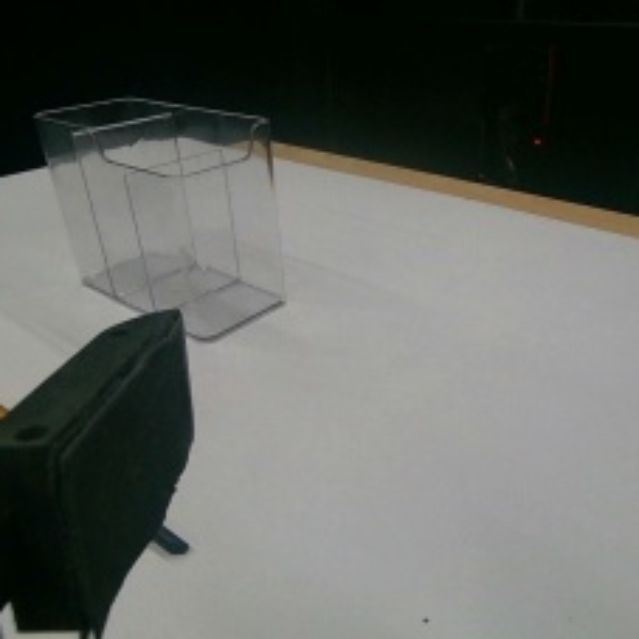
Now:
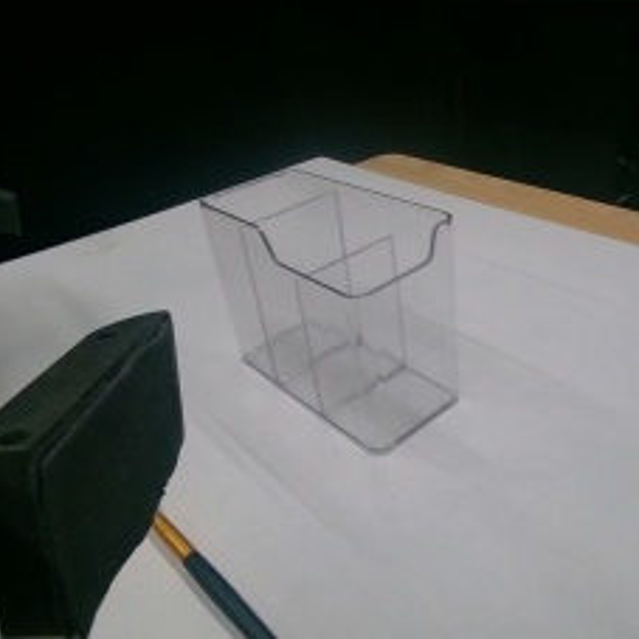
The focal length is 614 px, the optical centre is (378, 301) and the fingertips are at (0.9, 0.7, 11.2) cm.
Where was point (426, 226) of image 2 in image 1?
[250, 132]
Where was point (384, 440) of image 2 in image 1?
[211, 331]
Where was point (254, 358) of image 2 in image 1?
[94, 281]
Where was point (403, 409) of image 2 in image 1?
[232, 309]
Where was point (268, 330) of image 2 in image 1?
[109, 259]
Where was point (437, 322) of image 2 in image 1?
[266, 248]
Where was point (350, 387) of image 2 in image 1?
[184, 297]
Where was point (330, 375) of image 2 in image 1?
[166, 290]
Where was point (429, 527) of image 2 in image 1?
[247, 391]
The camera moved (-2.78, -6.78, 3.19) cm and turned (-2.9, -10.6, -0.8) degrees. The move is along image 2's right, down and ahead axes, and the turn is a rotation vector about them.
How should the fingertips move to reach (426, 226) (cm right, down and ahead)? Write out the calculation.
In image 1: (250, 132)
Lens distortion: small
With the camera's turn undone = (250, 132) rotated by (2.9, 10.6, 0.8) degrees = (367, 101)
Disparity in y = 101 - 226 = -125 px
Pixels from centre = 101 - 301 = -200 px
Depth = (focal length · move down - pixels from centre · move ahead) / disparity = (614 · (-6.78) - (-200) · 3.19) / (-125) = (-4162.92 - (-638)) / (-125) = -3524.92 / (-125) = 28.2 cm
Right of the camera = (x - centre x) · depth / focal length = (426 - 378) · 28.2 / 614 = 2.2 cm
Down from the camera = (y - centre y) · depth / focal length = (226 - 301) · 28.2 / 614 = -3.4 cm
Offset = (right, down, depth) - fingertips = (2.2, -3.4, 28.2) - (0.9, 0.7, 11.2) = (1.3, -4.1, 17.0) cm
If I closed now, would that point be between the fingertips? no
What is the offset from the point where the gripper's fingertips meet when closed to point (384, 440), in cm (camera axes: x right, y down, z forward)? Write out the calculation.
In image 1: (211, 331)
Lens distortion: small
With the camera's turn undone = (211, 331) rotated by (2.9, 10.6, 0.8) degrees = (328, 298)
Disparity in y = 298 - 440 = -142 px
Pixels from centre = 298 - 301 = -3 px
Depth = (focal length · move down - pixels from centre · move ahead) / disparity = (614 · (-6.78) - (-3) · 3.19) / (-142) = (-4162.92 - (-9.57)) / (-142) = -4153.35 / (-142) = 29.2 cm
Right of the camera = (x - centre x) · depth / focal length = (384 - 378) · 29.2 / 614 = 0.3 cm
Down from the camera = (y - centre y) · depth / focal length = (440 - 301) · 29.2 / 614 = 6.6 cm
Offset = (right, down, depth) - fingertips = (0.3, 6.6, 29.2) - (0.9, 0.7, 11.2) = (-0.6, 5.9, 18.0) cm
If I closed now, would that point be between the fingertips? no
